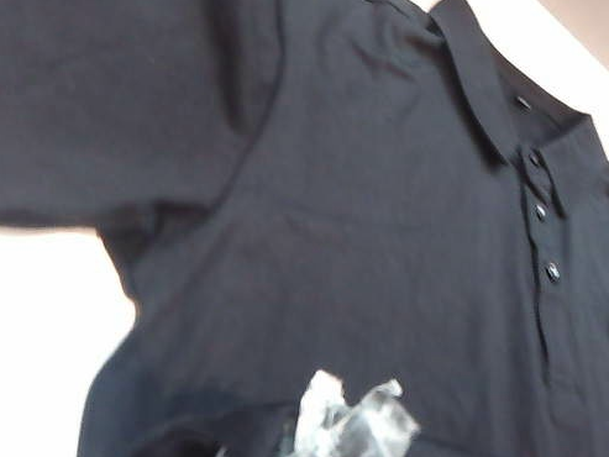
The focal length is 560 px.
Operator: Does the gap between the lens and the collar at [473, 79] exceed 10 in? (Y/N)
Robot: Y
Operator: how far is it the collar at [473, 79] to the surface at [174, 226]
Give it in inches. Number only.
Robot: 9.9
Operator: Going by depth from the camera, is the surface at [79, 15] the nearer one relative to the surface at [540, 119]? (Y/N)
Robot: Y
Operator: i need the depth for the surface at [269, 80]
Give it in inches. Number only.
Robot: 10.1
